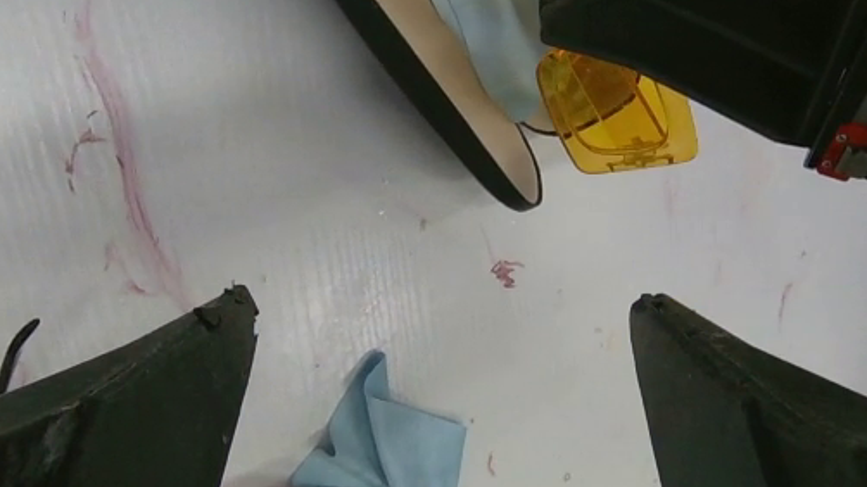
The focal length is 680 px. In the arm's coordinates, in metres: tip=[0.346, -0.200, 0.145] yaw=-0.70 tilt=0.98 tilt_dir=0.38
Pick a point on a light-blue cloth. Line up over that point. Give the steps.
Light-blue cloth: at (387, 467)
Where the gripper would land: (267, 261)
Offset right in the image ~ 0.044 m
Offset up in the image ~ -0.087 m
Image right, in the arm's axes = (cos(yaw), sin(yaw)) = (cos(-0.70), sin(-0.70)) = (0.765, -0.644)
Image up, in the arm's axes = (-sin(yaw), cos(yaw)) = (0.644, 0.765)
Move = offset right * image right + offset up * image up = 0.044 * (0.765, -0.644) + (-0.087) * (0.644, 0.765) = (-0.022, -0.095) m
New position = tip + move = (0.346, -0.200) + (-0.022, -0.095) = (0.324, -0.295) m
Length of the move = sqrt((-0.022)**2 + (-0.095)**2) = 0.098 m
Lined up before moving (within 0.02 m)? 0.098 >= 0.02, so no
